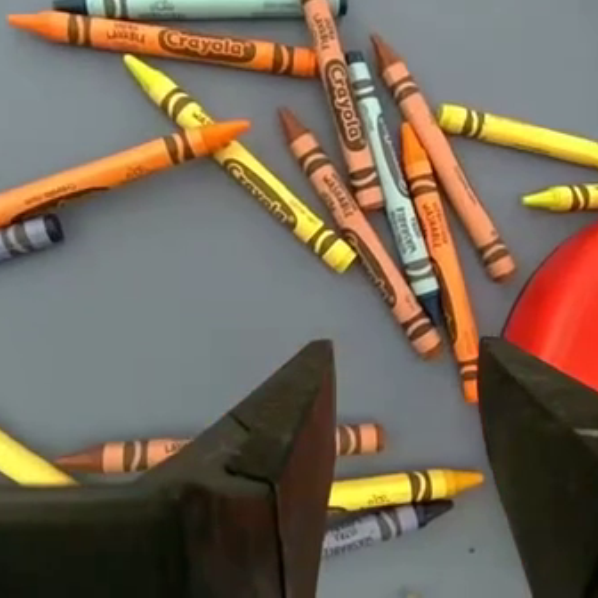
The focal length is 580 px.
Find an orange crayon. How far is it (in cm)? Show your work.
Position in the image: (395, 73)
Edge pixels: (376, 34), (506, 277)
Apparent size = sqrt((506 - 376)^2 + (277 - 34)^2) = 276 px
True size: about 9.0 cm
Distance = focal length * true size / apparent size = 580 * 9.0 / 276 = 18.9 cm
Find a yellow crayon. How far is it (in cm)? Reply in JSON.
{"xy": [495, 129], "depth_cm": 19.3}
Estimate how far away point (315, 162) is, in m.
0.179
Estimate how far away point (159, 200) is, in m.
0.175
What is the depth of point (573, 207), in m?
0.197
